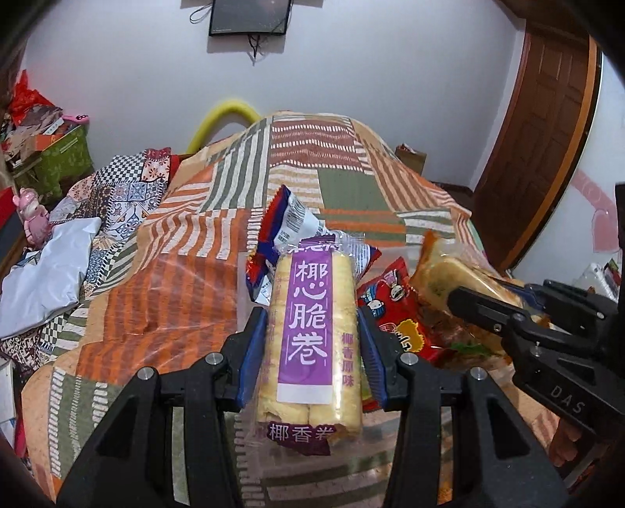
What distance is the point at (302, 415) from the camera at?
7.3 cm
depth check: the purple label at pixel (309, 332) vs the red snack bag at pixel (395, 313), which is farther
the red snack bag
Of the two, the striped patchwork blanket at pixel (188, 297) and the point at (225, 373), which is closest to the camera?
the point at (225, 373)
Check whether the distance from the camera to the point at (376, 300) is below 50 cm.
yes
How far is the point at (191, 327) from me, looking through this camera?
20.4 cm
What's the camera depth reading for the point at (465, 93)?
125.0 cm
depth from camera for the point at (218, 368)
6.9 cm
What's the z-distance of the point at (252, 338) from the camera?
8.9 cm
